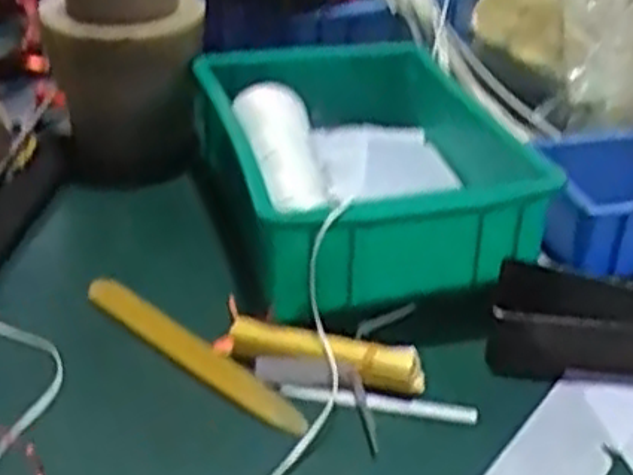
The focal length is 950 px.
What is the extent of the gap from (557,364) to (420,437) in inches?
3.53

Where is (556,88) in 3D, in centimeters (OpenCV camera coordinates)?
(17.7, -11.0, 70.3)

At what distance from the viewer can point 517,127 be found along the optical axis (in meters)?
0.728

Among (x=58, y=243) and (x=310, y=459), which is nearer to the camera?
(x=310, y=459)

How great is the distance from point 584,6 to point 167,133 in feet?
1.020

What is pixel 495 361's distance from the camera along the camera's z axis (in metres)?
0.492

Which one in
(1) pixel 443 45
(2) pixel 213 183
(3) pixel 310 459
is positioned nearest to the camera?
(3) pixel 310 459

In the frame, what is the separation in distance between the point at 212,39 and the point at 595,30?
0.290 metres

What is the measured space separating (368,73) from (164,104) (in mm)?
146

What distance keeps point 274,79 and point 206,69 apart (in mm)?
49

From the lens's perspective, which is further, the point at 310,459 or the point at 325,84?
the point at 325,84

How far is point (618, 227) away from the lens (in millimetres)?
547

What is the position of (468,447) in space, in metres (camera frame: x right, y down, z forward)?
(0.071, 0.098, 0.445)

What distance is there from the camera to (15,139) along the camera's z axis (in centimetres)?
65.3

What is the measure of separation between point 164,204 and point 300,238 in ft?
0.557

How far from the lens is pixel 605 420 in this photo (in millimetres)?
457

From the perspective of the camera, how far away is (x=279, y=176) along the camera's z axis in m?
0.554

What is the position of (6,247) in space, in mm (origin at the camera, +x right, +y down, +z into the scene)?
(-182, 6, 558)

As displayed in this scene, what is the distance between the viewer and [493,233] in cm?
52.2

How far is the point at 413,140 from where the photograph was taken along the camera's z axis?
67.0cm

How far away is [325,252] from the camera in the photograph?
0.487m

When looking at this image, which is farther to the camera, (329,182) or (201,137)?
(201,137)

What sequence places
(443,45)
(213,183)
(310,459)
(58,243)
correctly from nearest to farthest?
(310,459)
(58,243)
(213,183)
(443,45)
